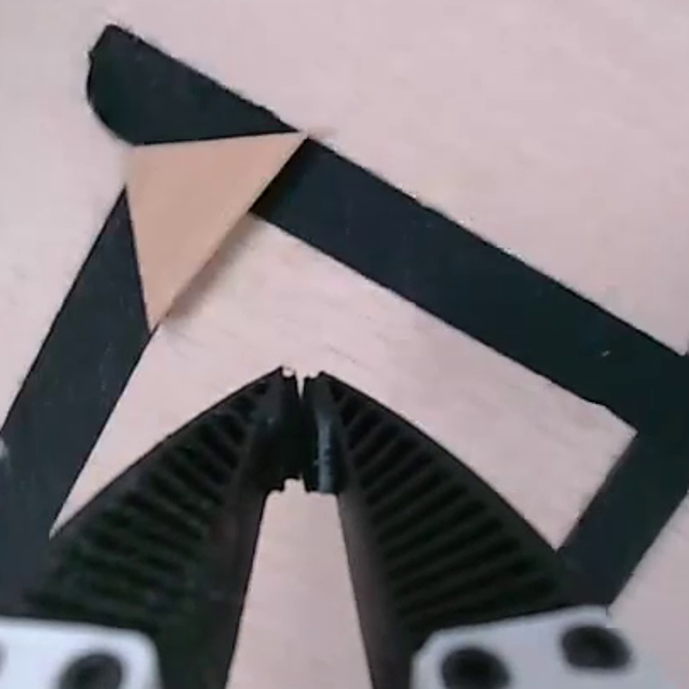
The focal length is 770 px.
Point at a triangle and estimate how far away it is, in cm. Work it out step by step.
Location: (196, 211)
Endpoints: (128, 155), (227, 234)
Apparent size = √((227 − 128)² + (234 − 155)²) = 127 px
Actual size ≈ 2.5 cm
Depth = focal length × actual size ÷ apparent size = 770 × 2.5 ÷ 127 = 15.2 cm
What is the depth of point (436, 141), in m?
0.153
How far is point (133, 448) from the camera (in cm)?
16.2
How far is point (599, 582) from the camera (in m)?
0.175
